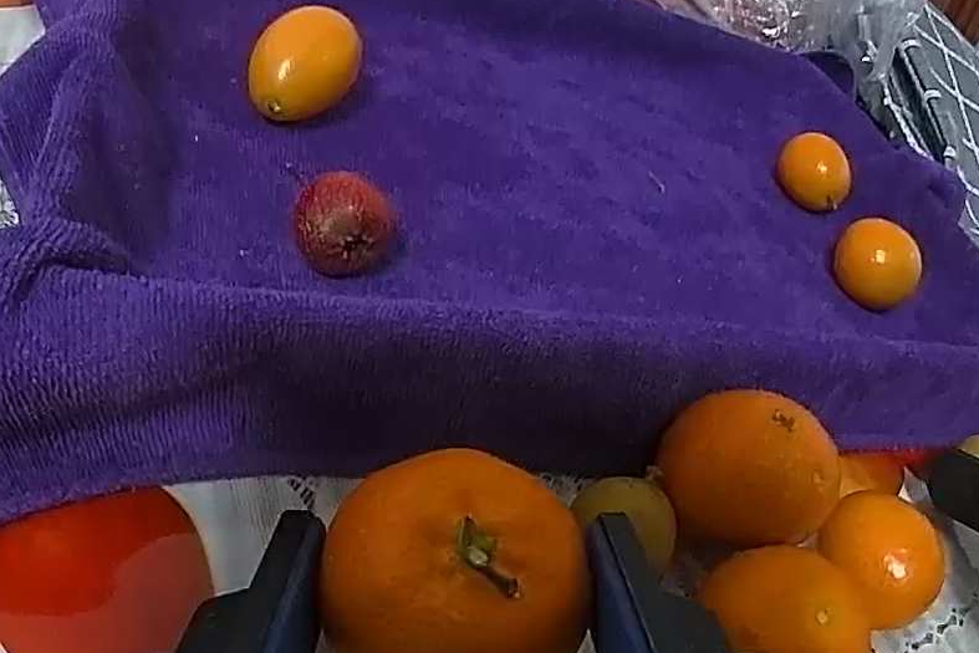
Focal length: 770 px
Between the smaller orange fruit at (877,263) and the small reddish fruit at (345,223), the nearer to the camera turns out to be the small reddish fruit.
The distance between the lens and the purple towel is 22.5 cm.
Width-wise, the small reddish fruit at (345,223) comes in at 2.3 cm.
